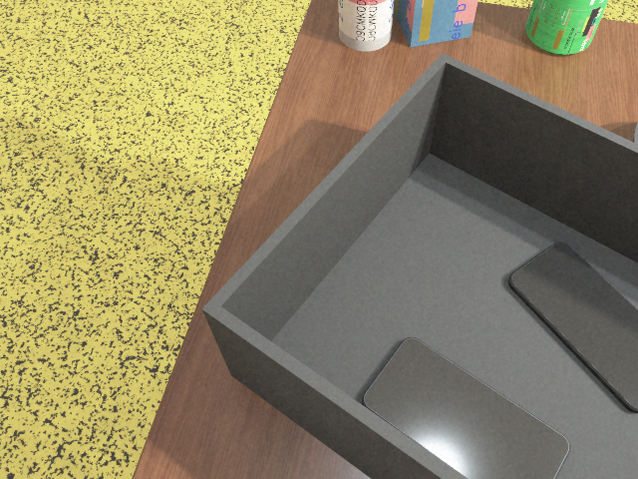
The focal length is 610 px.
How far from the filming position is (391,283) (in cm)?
53.0

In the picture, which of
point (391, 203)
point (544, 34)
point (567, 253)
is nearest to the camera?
point (567, 253)

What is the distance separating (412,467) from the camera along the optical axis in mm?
352

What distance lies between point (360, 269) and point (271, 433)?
0.519 feet

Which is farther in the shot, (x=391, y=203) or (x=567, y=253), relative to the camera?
(x=391, y=203)

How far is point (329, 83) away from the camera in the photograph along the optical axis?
2.204ft

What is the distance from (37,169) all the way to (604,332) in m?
1.619

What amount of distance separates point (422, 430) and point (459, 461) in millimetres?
34

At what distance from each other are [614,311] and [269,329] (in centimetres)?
28.9

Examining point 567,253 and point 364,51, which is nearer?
point 567,253

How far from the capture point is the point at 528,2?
2.070 meters

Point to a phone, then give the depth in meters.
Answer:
[600, 326], 0.491 meters

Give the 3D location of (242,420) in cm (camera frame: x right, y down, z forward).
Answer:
(-5.8, 14.0, 47.4)

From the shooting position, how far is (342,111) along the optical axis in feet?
2.127

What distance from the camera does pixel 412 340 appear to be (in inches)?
19.36

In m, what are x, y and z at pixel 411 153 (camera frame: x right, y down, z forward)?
(0.086, -0.080, 0.559)

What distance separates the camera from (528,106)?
487 millimetres

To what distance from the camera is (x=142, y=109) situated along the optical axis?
6.035 ft
